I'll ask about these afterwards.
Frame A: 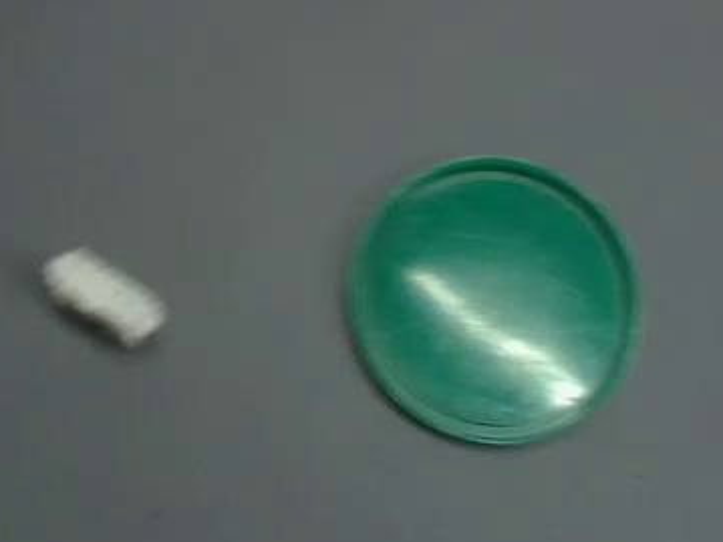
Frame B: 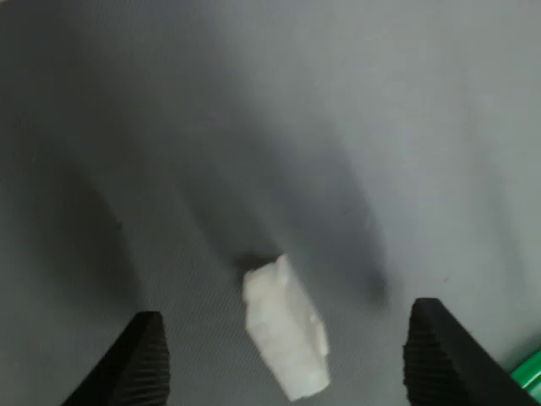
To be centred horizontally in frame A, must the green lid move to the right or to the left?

left

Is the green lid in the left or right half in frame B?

right

